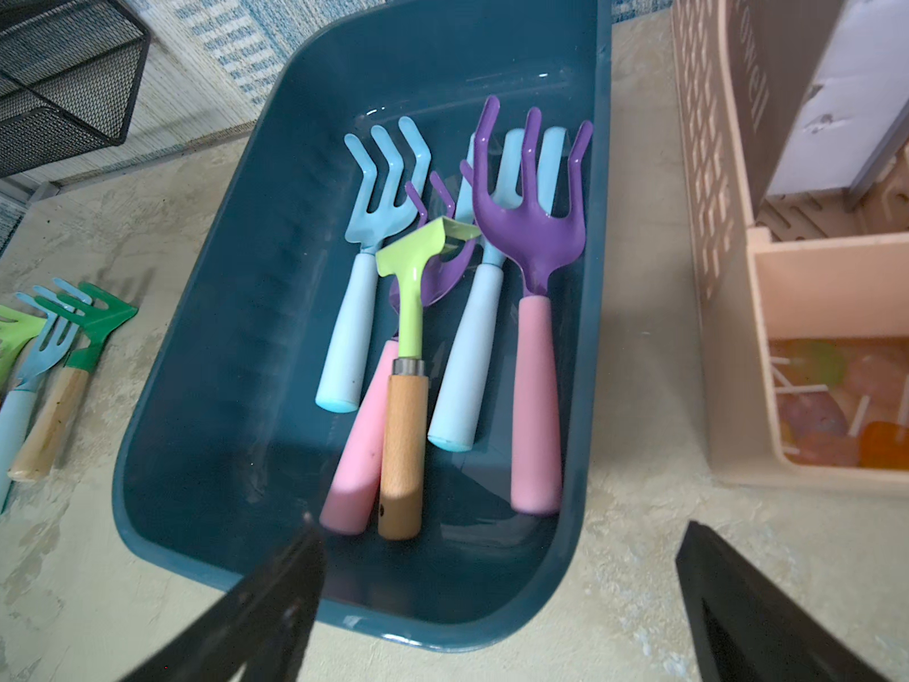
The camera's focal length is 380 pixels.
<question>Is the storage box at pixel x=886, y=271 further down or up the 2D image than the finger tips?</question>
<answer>Up.</answer>
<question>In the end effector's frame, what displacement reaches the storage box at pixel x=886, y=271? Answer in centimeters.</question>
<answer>Right: 12.3 centimetres, up: 5.1 centimetres and forward: 5.9 centimetres.</answer>
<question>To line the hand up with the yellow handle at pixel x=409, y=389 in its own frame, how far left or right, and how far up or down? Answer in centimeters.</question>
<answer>Left: 5.4 centimetres and down: 3.0 centimetres.</answer>
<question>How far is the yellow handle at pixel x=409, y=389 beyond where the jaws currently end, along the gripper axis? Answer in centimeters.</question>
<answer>11.5 centimetres.</answer>
